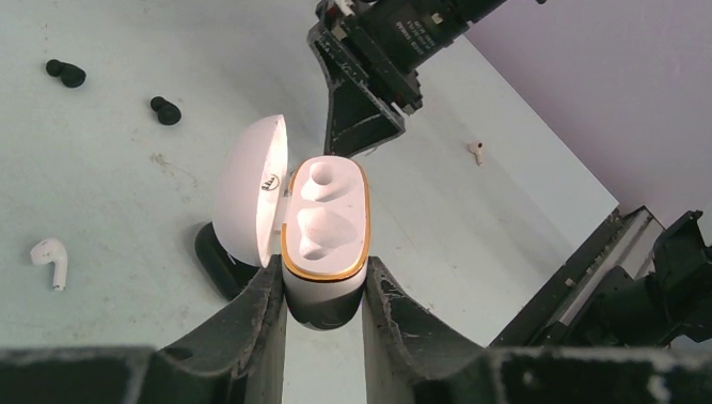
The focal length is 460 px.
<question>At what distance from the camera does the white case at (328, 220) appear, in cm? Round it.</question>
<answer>12 centimetres.</answer>
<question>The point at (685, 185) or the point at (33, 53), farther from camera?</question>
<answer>The point at (685, 185).</answer>
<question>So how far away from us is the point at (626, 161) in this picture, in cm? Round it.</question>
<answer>73 centimetres.</answer>
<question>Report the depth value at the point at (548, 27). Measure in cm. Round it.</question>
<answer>74 centimetres.</answer>
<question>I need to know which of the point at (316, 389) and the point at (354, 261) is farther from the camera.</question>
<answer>The point at (316, 389).</answer>
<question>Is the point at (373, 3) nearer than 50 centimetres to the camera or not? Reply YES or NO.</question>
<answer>YES.</answer>
